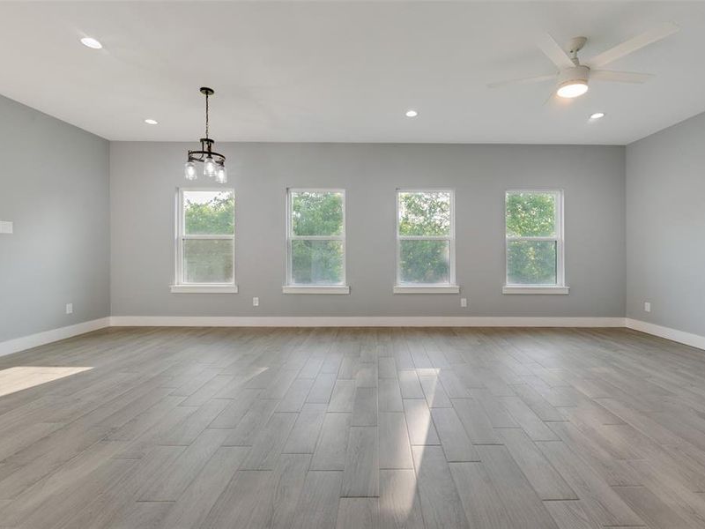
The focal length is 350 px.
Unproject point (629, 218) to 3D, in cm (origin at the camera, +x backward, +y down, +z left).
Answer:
(-523, -71, -426)

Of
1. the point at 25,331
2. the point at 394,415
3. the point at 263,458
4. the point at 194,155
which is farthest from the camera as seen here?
the point at 194,155

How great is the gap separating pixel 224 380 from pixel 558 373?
3023mm

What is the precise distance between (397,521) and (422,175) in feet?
15.8

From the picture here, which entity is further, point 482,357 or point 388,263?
point 388,263

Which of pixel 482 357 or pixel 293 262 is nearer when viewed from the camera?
pixel 482 357

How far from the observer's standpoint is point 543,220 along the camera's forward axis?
5457mm

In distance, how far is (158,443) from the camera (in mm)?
2077

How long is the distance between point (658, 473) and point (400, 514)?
1.32m

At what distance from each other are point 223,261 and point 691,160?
653 cm

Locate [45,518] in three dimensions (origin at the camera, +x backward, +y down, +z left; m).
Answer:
(-1.48, 1.02, 1.24)

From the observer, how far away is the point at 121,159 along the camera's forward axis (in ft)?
18.4

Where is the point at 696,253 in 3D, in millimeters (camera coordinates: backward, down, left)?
(-4157, -137, -4234)

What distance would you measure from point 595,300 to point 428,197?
3.03 m

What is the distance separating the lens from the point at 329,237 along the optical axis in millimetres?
5564

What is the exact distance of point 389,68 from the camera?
10.6ft

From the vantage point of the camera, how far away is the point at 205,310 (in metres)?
5.59

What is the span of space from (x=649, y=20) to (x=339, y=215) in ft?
13.2

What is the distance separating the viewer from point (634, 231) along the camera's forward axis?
202 inches

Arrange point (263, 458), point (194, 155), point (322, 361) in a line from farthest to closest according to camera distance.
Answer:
point (194, 155), point (322, 361), point (263, 458)

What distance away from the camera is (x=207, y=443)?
205cm

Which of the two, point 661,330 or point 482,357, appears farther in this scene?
point 661,330

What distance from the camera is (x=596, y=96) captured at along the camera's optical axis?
3.72m
